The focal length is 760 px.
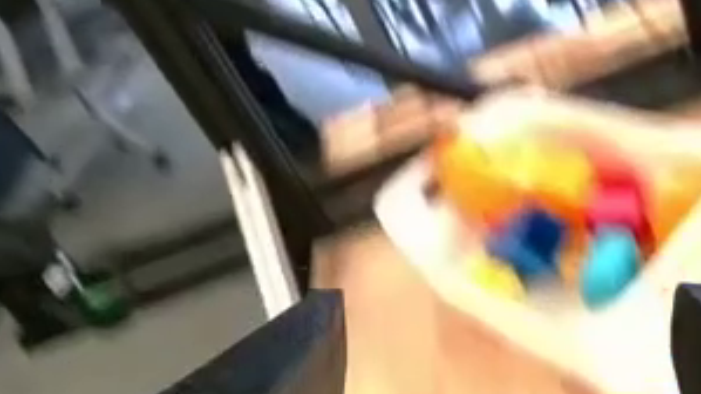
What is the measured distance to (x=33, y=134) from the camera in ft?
10.30

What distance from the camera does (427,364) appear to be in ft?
1.58

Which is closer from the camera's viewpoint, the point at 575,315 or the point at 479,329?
the point at 575,315

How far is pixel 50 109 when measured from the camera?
10.477 ft

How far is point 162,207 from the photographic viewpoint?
103.92 inches

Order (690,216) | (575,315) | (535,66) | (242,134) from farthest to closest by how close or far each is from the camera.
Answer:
(535,66), (242,134), (575,315), (690,216)

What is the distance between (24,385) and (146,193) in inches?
30.84

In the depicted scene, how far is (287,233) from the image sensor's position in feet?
2.00

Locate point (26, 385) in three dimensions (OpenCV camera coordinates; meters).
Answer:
(-0.882, 0.523, 2.238)

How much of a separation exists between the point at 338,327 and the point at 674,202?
347 millimetres

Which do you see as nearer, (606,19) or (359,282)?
(359,282)

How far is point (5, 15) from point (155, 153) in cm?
68.5

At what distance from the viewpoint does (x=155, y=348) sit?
631 mm

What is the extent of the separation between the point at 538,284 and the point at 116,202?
8.307ft

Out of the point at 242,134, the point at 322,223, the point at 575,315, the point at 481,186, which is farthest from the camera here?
the point at 322,223

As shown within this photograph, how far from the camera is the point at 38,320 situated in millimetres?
675

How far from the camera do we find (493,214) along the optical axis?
48.1 cm

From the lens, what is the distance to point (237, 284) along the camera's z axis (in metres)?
0.64

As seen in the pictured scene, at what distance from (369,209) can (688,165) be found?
277mm

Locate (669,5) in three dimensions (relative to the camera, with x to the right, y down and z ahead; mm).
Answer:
(289, -173, 659)

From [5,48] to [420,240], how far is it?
2.63m

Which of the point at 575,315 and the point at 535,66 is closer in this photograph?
the point at 575,315

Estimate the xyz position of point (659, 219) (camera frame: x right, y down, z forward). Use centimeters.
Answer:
(16.9, 1.2, 39.9)
